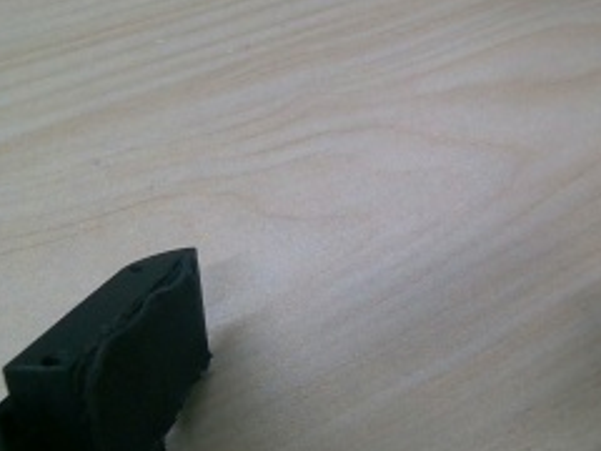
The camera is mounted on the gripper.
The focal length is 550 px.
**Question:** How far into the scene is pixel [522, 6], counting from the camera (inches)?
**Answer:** 5.6

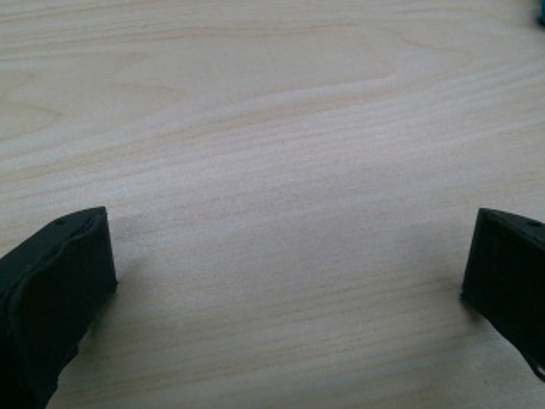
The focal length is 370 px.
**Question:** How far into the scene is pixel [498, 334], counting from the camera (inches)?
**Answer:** 3.8

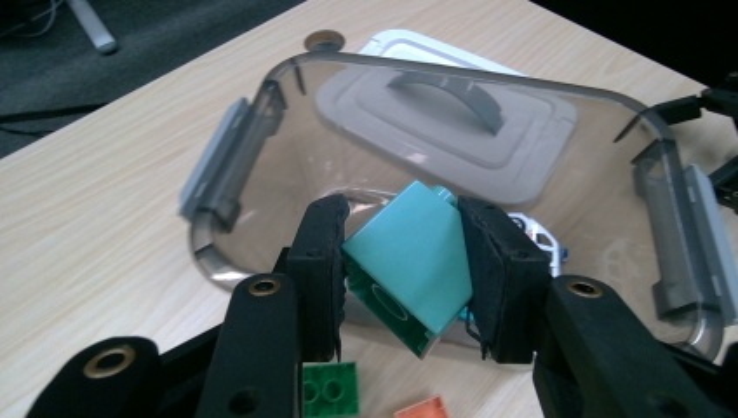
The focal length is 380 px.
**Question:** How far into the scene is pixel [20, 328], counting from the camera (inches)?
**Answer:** 11.3

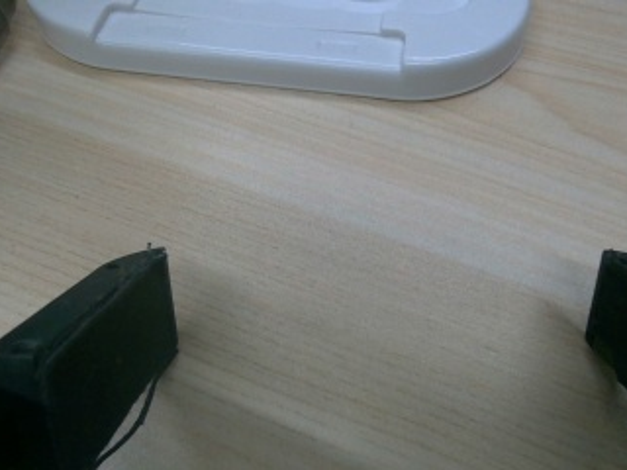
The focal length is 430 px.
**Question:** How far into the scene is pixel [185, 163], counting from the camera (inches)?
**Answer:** 4.8

